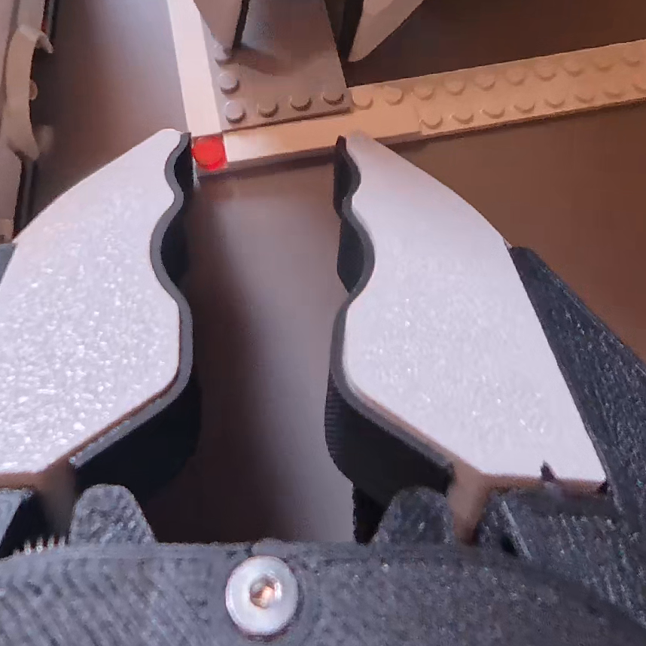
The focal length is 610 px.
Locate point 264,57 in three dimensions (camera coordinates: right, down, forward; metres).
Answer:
(-0.015, -0.067, 0.142)

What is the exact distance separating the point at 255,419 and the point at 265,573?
0.084 m

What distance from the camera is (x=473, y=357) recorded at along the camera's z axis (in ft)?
0.266

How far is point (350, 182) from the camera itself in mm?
114

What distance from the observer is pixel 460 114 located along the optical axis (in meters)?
0.148

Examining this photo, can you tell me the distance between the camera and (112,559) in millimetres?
57

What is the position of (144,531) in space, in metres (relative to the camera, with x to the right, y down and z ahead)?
(-0.017, 0.019, 0.062)

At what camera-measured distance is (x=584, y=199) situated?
0.154 m

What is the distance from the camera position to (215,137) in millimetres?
141

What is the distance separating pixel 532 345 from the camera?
0.273 ft

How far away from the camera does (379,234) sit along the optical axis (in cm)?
9.7

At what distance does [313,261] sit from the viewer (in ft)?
0.477

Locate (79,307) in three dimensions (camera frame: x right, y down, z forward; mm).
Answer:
(-33, -3, 81)
